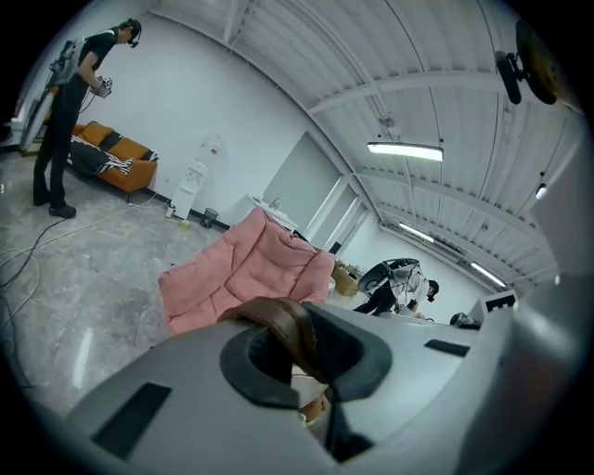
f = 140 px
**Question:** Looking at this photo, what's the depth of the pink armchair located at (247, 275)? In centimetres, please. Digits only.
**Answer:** 75.3

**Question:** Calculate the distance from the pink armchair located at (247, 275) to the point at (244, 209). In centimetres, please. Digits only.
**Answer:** 201.4

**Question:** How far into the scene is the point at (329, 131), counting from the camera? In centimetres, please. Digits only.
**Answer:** 243.9

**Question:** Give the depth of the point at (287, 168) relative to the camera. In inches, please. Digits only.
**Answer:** 103.7

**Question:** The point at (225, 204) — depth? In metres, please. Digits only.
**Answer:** 2.282

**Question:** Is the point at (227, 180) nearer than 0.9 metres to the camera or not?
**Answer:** No

